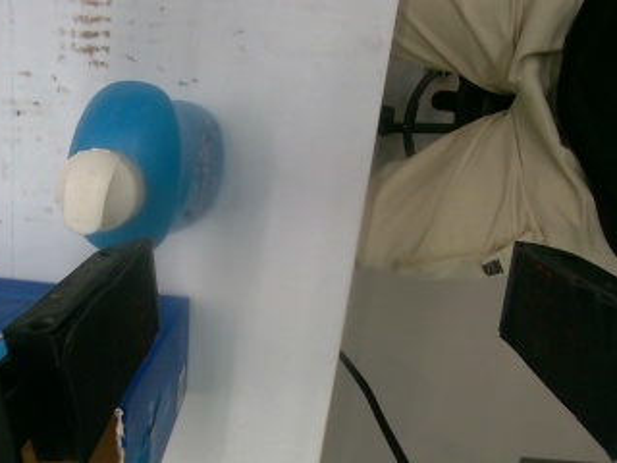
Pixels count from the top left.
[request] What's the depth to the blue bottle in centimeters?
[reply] Approximately 18.0 centimeters.
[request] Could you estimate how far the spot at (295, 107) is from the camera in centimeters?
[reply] Approximately 34.2 centimeters.
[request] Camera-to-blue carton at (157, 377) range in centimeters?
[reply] The camera is 27.2 centimeters from the blue carton at (157, 377).
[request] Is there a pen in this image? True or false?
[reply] false
